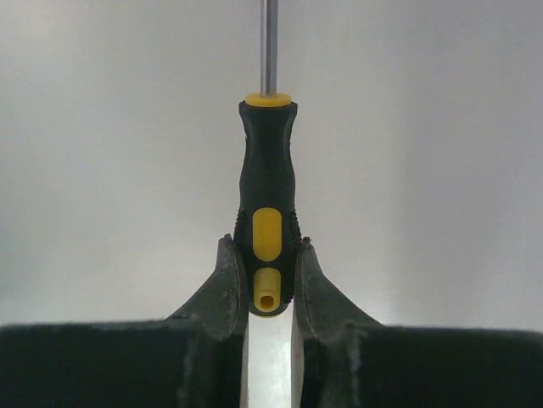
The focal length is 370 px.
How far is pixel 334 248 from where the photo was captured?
0.820 ft

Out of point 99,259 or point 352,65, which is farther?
point 99,259

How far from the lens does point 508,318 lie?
0.264 meters

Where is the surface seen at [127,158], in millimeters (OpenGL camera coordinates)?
(-92, 29, -234)

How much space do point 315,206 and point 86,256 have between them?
173 mm

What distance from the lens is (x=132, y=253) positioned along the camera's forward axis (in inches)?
10.52

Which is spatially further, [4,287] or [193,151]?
[4,287]

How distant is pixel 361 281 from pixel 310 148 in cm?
10.6

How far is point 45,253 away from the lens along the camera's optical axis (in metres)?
0.275

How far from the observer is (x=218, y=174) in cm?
23.4

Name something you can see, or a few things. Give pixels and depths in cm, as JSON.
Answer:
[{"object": "handle", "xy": [266, 195], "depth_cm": 11.9}, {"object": "shaft", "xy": [268, 43], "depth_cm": 12.1}]

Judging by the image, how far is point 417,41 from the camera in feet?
0.622

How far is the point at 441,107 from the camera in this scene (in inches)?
7.99

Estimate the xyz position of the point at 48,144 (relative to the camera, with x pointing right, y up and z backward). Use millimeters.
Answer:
(-143, 38, -235)

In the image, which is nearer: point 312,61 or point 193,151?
point 312,61

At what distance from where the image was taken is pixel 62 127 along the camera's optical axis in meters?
0.229

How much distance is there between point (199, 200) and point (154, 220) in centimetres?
3.7

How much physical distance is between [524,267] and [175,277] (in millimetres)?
246
